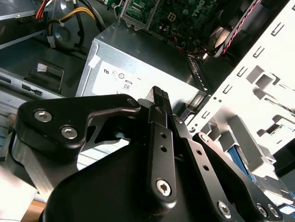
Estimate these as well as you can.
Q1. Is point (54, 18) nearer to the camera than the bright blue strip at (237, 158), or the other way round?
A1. point (54, 18)

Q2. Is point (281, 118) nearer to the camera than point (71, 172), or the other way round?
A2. point (71, 172)

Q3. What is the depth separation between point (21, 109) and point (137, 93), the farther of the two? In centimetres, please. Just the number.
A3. 14.7

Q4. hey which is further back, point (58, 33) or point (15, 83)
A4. point (58, 33)

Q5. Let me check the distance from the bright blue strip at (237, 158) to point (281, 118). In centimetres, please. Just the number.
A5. 13.4

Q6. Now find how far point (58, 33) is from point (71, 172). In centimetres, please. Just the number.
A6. 32.8

